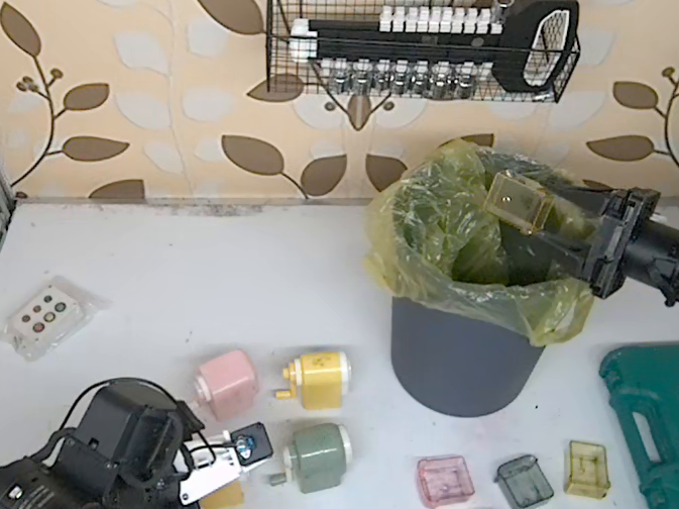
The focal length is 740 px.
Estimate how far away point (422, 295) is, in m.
0.791
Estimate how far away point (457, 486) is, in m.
0.925
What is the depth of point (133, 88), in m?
1.093
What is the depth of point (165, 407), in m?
0.580
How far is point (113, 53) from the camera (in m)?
1.044
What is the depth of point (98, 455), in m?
0.556
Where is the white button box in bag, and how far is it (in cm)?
(52, 310), 105.1 cm
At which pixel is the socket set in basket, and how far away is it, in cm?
(530, 43), 85.4 cm
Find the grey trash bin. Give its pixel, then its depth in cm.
(451, 364), 98.1 cm
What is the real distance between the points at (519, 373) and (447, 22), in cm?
45.5
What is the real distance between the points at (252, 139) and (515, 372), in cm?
52.8
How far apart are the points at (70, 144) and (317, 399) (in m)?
0.573
